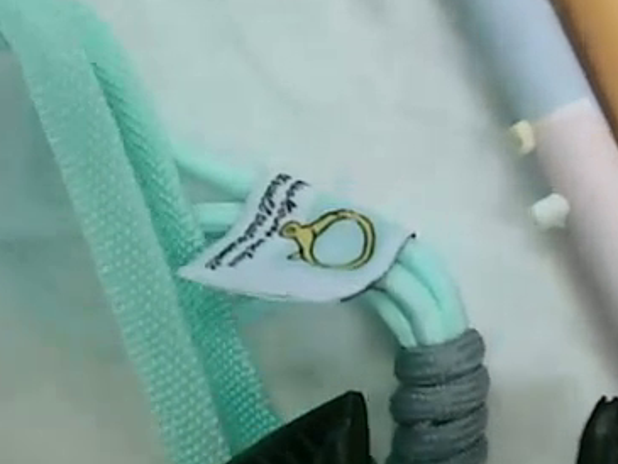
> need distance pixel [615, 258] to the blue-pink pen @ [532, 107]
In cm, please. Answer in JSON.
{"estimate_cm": 2.9}
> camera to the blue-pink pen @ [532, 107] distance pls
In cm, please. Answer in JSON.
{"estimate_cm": 12.5}
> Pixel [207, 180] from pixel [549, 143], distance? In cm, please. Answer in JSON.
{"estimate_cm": 6.5}
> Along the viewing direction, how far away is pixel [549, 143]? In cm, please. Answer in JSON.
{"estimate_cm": 12.4}
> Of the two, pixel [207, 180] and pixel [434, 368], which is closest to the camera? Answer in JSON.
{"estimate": "pixel [434, 368]"}
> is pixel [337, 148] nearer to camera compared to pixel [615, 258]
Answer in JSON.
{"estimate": false}
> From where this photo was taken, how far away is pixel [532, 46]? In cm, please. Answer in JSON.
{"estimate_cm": 12.4}
